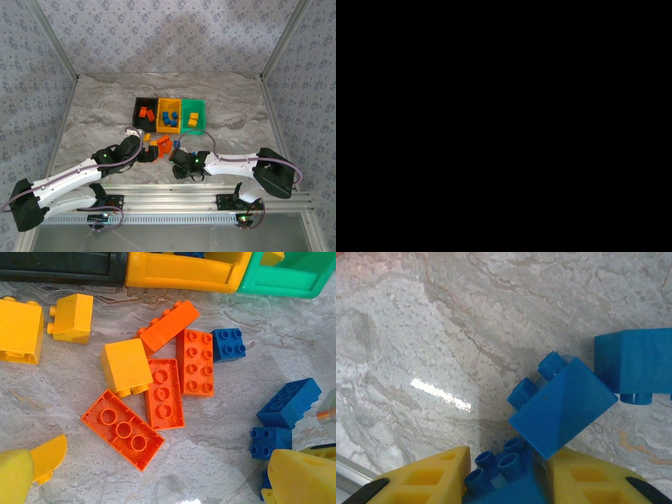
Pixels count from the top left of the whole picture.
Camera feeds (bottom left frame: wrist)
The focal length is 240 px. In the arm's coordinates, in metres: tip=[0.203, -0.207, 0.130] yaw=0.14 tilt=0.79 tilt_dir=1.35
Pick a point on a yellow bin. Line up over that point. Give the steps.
Yellow bin: pixel (180, 276)
Where the gripper would land: (104, 451)
Gap right in the image ≈ 0.056 m
Gap up in the image ≈ 0.156 m
Image right, in the arm's axes = (cos(yaw), sin(yaw)) = (cos(0.14), sin(0.14)) = (0.990, 0.140)
Image up, in the arm's axes = (-sin(yaw), cos(yaw)) = (-0.140, 0.990)
Move = gap right × image right + gap up × image up = 0.056 × (0.990, 0.140) + 0.156 × (-0.140, 0.990) = (0.034, 0.162) m
Target = tip + move = (0.203, -0.207) + (0.034, 0.162) = (0.237, -0.045) m
Distance to move = √(0.034² + 0.162²) = 0.166 m
Lined up before moving (within 0.02 m)? 0.166 ≥ 0.02, so no
